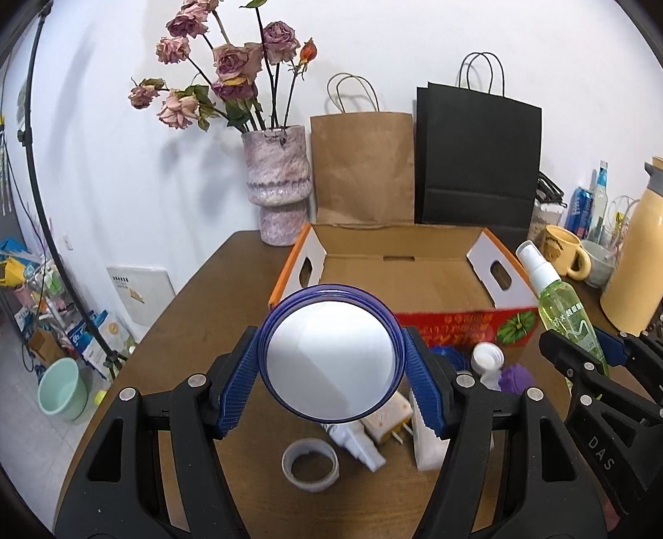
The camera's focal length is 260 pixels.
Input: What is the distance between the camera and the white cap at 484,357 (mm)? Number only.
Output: 240
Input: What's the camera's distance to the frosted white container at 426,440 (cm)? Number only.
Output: 15.7
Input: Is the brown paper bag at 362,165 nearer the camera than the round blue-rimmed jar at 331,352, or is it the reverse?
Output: round blue-rimmed jar
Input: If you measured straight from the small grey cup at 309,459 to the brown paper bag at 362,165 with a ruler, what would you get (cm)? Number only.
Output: 46.5
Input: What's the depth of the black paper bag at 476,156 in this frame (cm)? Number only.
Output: 37.6
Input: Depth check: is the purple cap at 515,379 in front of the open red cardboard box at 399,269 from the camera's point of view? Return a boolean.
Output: True
